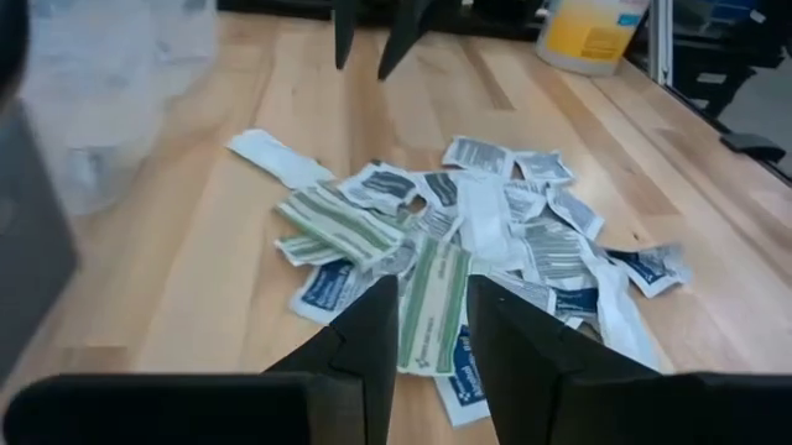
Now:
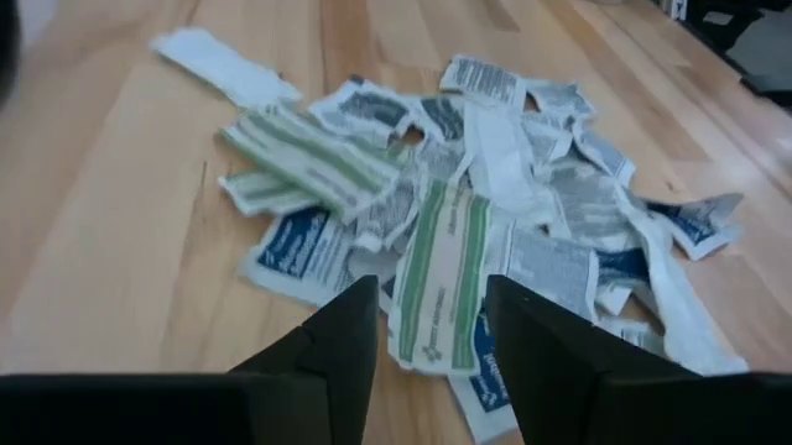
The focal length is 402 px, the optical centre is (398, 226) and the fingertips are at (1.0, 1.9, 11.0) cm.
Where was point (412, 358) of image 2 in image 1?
[408, 365]
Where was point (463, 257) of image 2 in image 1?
[449, 295]
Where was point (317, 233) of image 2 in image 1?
[343, 279]
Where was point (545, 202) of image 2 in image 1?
[518, 253]
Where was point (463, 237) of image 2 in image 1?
[449, 280]
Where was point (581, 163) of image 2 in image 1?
[551, 221]
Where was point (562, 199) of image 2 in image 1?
[533, 250]
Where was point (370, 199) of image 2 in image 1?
[381, 254]
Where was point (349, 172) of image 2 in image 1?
[366, 234]
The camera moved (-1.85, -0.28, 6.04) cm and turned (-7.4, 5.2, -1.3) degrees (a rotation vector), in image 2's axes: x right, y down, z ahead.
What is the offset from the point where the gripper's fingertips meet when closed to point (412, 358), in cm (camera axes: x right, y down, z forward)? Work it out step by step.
Same point in image 1: (408, 365)
Lens distortion: small
Corrected for the turn = (408, 365) rotated by (7.4, -5.2, 1.3) degrees = (369, 309)
Parallax in y = 309 − 358 = -49 px
Pixels from centre = 309 − 226 = 83 px
Depth = (focal length × move down − pixels from centre × move ahead) / parallax = (402 × (-0.28) − 83 × 6.04) / (-49) = (-112.56 − 501.32) / (-49) = -613.88 / (-49) = 12.5 cm
Right of the camera = (x − centre x) × depth / focal length = (412 − 398) × 12.5 / 402 = 0.4 cm
Down from the camera = (y − centre y) × depth / focal length = (358 − 226) × 12.5 / 402 = 4.1 cm
From the fingertips = (right, down, depth) − fingertips = (0.4, 4.1, 12.5) − (1.0, 1.9, 11.0) = (-0.6, 2.2, 1.5) cm
Between the fingers? no
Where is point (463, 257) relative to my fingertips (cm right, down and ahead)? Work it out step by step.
Same point in image 1: (449, 295)
Lens distortion: small
Corrected for the turn = (449, 295) rotated by (7.4, -5.2, 1.3) degrees = (411, 243)
Parallax in x = 411 − 463 = -52 px
Pixels from centre = 411 − 398 = 13 px
Depth = (focal length × move right − pixels from centre × move ahead) / parallax = (402 × (-1.85) − 13 × 6.04) / (-52) = (-743.7 − 78.52) / (-52) = -822.22 / (-52) = 15.8 cm
Right of the camera = (x − centre x) × depth / focal length = (463 − 398) × 15.8 / 402 = 2.6 cm
Down from the camera = (y − centre y) × depth / focal length = (257 − 226) × 15.8 / 402 = 1.2 cm
From the fingertips = (right, down, depth) − fingertips = (2.6, 1.2, 15.8) − (1.0, 1.9, 11.0) = (1.6, -0.7, 4.8) cm
Between the fingers? no
